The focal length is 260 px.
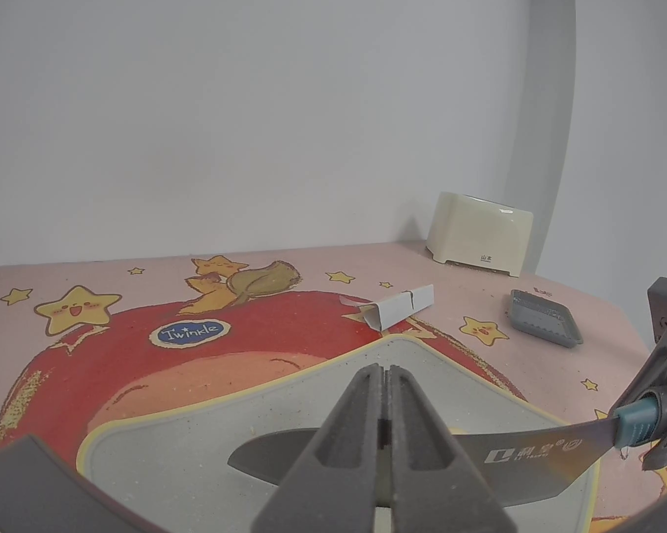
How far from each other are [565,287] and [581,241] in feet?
2.468

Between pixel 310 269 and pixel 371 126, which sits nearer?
pixel 310 269

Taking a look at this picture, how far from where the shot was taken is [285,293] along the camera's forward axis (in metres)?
0.298

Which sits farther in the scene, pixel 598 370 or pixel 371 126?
pixel 371 126

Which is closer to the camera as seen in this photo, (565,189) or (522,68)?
(565,189)

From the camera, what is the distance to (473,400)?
164 millimetres

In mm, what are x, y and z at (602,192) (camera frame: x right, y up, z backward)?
(1263, 326, -775)

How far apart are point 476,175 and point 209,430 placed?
1.111 meters

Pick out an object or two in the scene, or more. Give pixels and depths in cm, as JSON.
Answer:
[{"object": "dark shallow tray", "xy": [542, 320], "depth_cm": 29.2}, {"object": "cream toaster", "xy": [478, 232], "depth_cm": 50.1}]

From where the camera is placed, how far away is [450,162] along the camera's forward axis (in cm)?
73.2

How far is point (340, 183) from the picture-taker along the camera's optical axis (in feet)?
1.592

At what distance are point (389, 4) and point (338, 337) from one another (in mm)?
638

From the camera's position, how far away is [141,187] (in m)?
0.277

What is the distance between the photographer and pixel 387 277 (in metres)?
0.405

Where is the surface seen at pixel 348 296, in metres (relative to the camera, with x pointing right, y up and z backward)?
(0.018, -0.038, -0.318)

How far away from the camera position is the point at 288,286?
319 millimetres

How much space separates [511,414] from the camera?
14.8cm

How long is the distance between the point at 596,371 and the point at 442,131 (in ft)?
2.310
